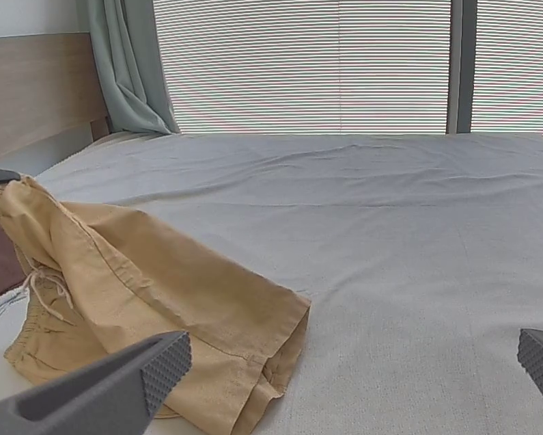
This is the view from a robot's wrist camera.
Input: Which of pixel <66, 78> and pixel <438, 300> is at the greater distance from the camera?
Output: Pixel <66, 78>.
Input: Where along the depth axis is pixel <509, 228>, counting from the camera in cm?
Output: 61.6 centimetres.
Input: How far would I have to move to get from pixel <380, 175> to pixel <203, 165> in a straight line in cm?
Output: 55.9 centimetres.
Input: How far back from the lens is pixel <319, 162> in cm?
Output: 109.4 centimetres.
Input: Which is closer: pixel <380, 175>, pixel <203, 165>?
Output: Pixel <380, 175>.
